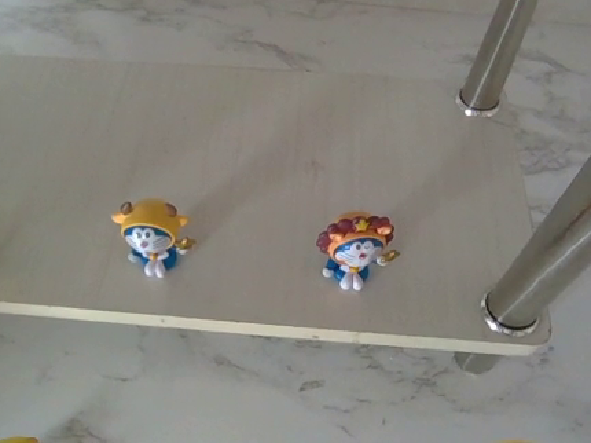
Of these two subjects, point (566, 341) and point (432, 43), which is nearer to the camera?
point (566, 341)

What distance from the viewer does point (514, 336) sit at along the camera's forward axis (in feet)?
0.933

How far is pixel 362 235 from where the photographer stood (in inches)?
10.49

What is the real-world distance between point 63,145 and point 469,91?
270mm

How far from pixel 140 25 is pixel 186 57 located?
66 millimetres

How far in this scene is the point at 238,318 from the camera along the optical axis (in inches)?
11.14

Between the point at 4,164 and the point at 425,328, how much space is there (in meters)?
0.275

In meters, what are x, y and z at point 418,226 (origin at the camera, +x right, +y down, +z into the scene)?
(0.071, 0.003, 0.321)

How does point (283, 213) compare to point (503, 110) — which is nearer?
point (283, 213)

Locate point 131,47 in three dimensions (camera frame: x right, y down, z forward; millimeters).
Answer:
(-153, -161, 505)

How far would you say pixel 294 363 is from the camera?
336 mm

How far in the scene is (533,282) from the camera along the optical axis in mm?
253

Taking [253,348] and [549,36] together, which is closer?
[253,348]

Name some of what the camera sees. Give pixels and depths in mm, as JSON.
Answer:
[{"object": "red-crowned blue plastic figurine", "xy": [355, 249], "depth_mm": 268}, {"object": "yellow-hatted blue plastic figurine", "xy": [150, 235], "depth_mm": 269}]

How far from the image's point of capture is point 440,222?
0.324 meters

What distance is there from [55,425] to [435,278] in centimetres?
23.8

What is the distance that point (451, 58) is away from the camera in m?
0.511

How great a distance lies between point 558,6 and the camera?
53.5 cm
